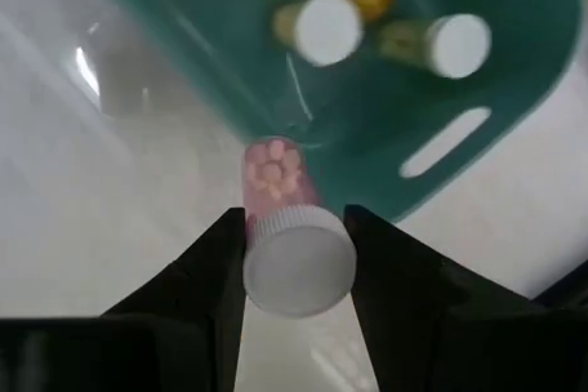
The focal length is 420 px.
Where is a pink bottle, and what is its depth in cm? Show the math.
Pixel: (301, 257)
Endpoints: (247, 228), (344, 226)
Size in the image = √((344 − 247)² + (228 − 226)²) = 97 px
Real size ≈ 2.1 cm
Depth = focal length × real size / size in the image = 420 × 2.1 / 97 = 9.1 cm
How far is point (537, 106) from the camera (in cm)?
17.1
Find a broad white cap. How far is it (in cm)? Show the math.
Pixel: (326, 23)
Endpoints: (294, 30), (362, 30)
Size in the image = 362 − 294 = 68 px
Real size ≈ 2.6 cm
Depth = focal length × real size / size in the image = 420 × 2.6 / 68 = 16.1 cm
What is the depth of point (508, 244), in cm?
29.3
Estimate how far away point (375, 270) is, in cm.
8.6
